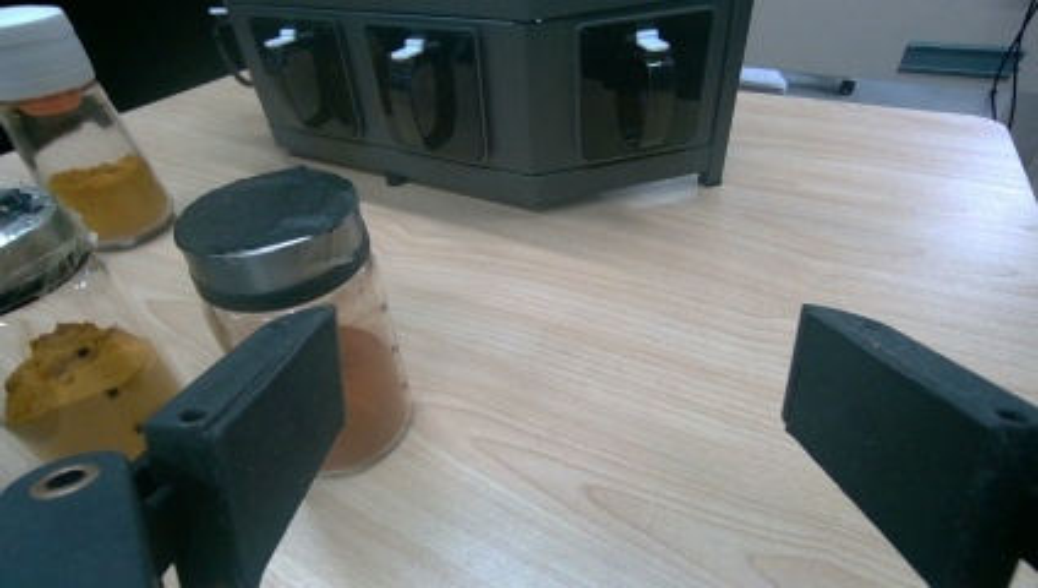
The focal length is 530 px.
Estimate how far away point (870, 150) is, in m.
0.41
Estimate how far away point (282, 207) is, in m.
0.17
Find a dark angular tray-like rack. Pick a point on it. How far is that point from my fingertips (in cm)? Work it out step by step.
Where the fingertips would meet: pixel (559, 335), depth ≈ 11.2 cm
Dark angular tray-like rack: pixel (490, 86), depth ≈ 31.8 cm
Forward = object depth - fingertip depth = 31.8 - 11.2 = 20.6 cm
Right of the fingertips ≈ -2.5 cm
Down from the fingertips ≈ -13.4 cm
Total distance = √(forward² + right² + down²) = √(20.6² + (-2.5)² + (-13.4)²) = 24.7 cm
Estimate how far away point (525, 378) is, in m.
0.25
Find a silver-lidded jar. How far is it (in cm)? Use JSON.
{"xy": [55, 356], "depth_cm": 18.1}
